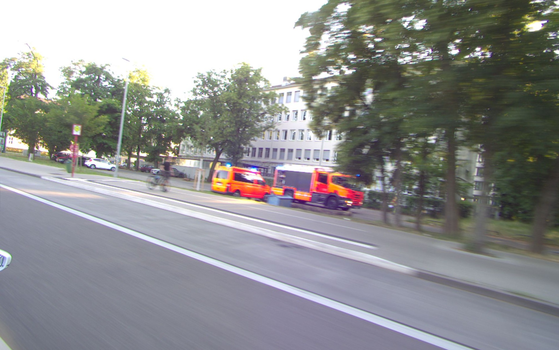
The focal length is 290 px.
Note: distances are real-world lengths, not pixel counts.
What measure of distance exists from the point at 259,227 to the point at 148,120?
57.6 m

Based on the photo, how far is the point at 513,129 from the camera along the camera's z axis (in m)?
7.82

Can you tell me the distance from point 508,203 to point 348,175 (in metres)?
31.8

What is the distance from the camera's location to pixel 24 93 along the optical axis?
44519 mm

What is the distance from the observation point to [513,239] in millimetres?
17392

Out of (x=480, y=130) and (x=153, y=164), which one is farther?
(x=153, y=164)

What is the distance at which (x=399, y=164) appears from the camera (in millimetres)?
12471

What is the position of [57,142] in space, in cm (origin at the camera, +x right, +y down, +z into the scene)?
(-3244, -570, 4174)

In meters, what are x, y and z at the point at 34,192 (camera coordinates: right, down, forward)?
(-8.97, 0.32, 10.48)

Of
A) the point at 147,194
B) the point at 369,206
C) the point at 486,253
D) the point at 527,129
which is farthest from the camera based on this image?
the point at 369,206

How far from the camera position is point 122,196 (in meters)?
12.3

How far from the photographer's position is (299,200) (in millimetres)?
25111

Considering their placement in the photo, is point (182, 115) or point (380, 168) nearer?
point (380, 168)

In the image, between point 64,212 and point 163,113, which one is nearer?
point 64,212

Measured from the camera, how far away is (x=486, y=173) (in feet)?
27.6

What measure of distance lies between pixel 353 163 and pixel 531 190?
42.7 feet

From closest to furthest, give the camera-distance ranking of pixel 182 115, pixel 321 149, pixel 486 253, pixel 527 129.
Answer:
pixel 527 129, pixel 486 253, pixel 182 115, pixel 321 149

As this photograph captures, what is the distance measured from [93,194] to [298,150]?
124 ft

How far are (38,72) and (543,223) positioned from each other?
2377 inches

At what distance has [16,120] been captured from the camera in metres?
37.6

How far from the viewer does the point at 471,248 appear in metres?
8.67

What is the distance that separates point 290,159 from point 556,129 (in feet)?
139

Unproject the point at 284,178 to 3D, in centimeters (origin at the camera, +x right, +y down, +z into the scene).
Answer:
(33, -41, 2561)
